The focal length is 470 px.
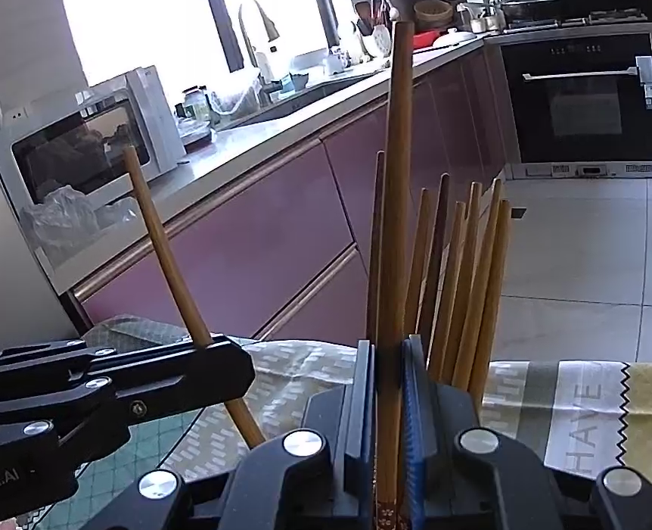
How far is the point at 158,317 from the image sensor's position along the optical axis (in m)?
0.823

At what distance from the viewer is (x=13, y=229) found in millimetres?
534

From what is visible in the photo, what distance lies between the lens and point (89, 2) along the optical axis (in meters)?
1.219

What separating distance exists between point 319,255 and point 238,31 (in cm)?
116.5

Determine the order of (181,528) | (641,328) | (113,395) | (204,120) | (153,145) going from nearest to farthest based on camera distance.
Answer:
(181,528) → (113,395) → (153,145) → (641,328) → (204,120)

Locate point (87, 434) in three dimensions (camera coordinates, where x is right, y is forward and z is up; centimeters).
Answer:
(-6.2, 10.3, -4.4)

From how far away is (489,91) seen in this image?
2.112 m

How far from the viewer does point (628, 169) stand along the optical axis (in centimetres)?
193.1

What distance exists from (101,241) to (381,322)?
72.5 centimetres

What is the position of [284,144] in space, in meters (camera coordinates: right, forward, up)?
(-0.100, 1.063, 0.281)

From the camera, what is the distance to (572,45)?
5.826ft

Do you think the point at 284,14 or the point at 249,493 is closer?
the point at 249,493

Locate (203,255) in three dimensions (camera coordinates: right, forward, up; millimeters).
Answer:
(-243, 900, 17)

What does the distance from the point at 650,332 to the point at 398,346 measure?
4.672 feet

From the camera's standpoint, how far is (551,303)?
4.761 feet

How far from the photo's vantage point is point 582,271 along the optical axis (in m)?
1.524

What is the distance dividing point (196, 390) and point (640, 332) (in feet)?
4.753

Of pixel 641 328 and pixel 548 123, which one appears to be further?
pixel 548 123

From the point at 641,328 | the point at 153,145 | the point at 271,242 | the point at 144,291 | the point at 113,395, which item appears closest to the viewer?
the point at 113,395

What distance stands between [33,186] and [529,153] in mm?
2236

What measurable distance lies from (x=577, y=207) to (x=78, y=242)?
198.7 centimetres

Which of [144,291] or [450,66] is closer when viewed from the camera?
[144,291]

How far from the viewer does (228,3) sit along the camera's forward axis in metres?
1.717
